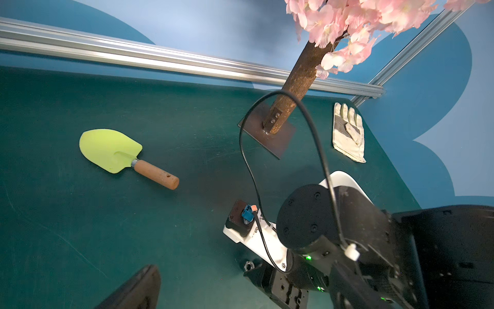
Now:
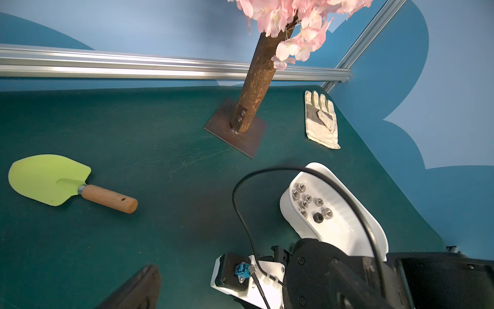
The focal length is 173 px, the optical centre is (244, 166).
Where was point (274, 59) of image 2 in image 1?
[318, 67]
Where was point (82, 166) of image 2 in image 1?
[135, 144]
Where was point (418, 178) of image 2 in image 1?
[446, 204]
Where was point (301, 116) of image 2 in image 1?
[329, 126]
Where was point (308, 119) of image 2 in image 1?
[335, 130]
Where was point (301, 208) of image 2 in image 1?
hidden
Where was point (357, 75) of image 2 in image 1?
[390, 93]
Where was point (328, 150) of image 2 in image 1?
[353, 163]
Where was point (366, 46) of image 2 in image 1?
[402, 65]
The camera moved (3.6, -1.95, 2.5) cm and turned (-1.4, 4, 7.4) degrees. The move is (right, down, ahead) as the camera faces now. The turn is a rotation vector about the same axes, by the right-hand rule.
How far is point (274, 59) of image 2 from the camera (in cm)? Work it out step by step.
Same point in image 1: (318, 67)
Lens distortion: small, but non-square pixels can throw off triangulation
Depth by eye ≈ 27.3 cm
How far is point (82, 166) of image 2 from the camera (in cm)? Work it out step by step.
Same point in image 1: (135, 144)
Lens distortion: small
With the camera's turn undone = (135, 144) rotated by (1.4, -4, -7.4) degrees = (115, 154)
Shift in x = 115 − 82 = 33 px
Pixels from centre = 115 − 244 = -129 px
Depth = (focal length × move right − pixels from centre × move ahead) ÷ shift = (173 × 3.6 − (-129) × 2.5) ÷ 33 = (622.8 − (-322.5)) ÷ 33 = 945.3 ÷ 33 = 28.6 cm
